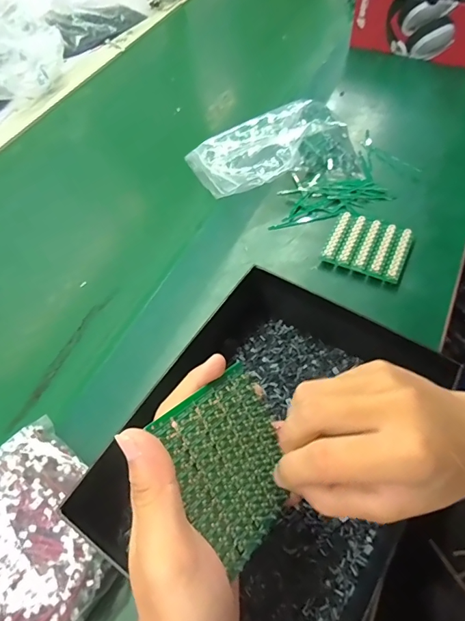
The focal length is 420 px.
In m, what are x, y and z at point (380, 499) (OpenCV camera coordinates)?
(0.075, 0.096, 0.214)

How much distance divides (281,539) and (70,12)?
103.0 centimetres

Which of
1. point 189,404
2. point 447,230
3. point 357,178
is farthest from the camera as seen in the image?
point 357,178

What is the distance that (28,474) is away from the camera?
0.327 meters

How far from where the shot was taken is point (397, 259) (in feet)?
1.519

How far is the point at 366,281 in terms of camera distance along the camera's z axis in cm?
45.7

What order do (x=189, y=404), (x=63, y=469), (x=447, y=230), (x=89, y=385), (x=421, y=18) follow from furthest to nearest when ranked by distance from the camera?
(x=421, y=18)
(x=447, y=230)
(x=89, y=385)
(x=63, y=469)
(x=189, y=404)

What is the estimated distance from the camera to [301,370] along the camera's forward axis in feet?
1.181

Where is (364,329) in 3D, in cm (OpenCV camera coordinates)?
(10.4, 1.5, 33.0)

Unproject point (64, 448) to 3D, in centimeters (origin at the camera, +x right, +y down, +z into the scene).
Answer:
(-14.4, 11.8, 36.3)

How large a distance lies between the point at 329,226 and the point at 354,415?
1.124 ft

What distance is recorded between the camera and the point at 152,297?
0.463 meters

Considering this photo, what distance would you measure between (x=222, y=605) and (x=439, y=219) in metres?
0.480

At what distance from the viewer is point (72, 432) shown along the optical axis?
37.6cm

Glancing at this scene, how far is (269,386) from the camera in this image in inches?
13.86

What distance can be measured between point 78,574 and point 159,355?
19.0 cm

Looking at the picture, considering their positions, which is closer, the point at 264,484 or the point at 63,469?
the point at 264,484

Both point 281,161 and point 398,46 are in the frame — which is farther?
point 398,46

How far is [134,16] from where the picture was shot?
90.8 cm

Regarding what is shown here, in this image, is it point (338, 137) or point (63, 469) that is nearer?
point (63, 469)

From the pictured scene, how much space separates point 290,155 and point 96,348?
324 millimetres

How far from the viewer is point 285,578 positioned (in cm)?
27.5

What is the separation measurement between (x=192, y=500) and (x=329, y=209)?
0.420 metres
